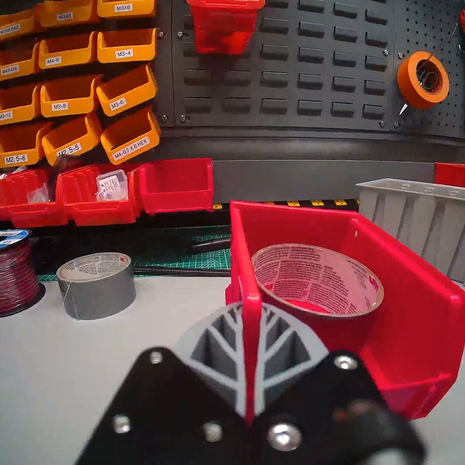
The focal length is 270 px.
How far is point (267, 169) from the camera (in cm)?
51.9
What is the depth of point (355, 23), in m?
0.49
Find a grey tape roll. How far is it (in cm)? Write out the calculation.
Position in the image: (96, 283)
Edge pixels: (61, 293), (133, 277)
Apparent size = sqrt((133 - 61)^2 + (293 - 277)^2) = 74 px
Actual size: about 8.1 cm
Distance = focal length * actual size / apparent size = 270 * 8.1 / 74 = 29.6 cm
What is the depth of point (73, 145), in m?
0.40
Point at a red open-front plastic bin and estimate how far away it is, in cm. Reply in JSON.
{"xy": [223, 22], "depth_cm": 33.4}
